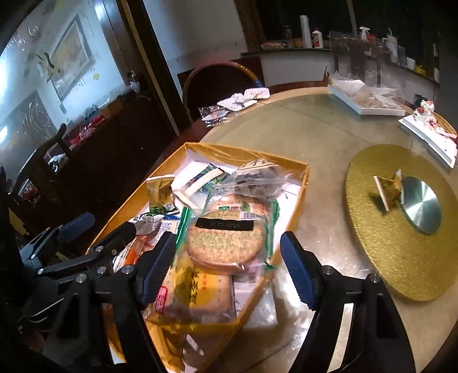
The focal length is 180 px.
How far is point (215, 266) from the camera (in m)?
0.136
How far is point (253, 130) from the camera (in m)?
0.425
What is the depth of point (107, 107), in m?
0.806
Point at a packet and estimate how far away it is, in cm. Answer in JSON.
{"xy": [158, 185], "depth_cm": 24.9}
